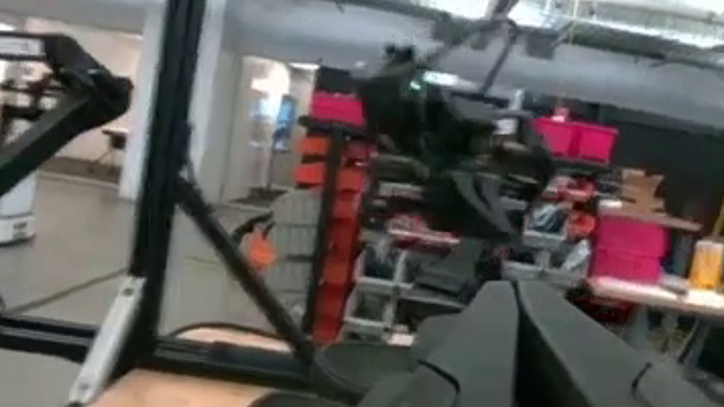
The estimated depth of point (582, 84) from the camera is 15.2 feet.
The estimated depth of point (257, 33) from the camera is 16.0 feet.
The estimated depth of point (716, 314) from the camera is 6.9 feet.
The estimated depth of point (712, 265) from the camera is 7.8 feet.
The estimated depth of point (568, 98) from the camera is 15.2 feet.
The estimated depth of point (352, 265) from the camera is 8.1 feet.
Seen from the camera, point (607, 294) lies at a depth of 7.1 feet.
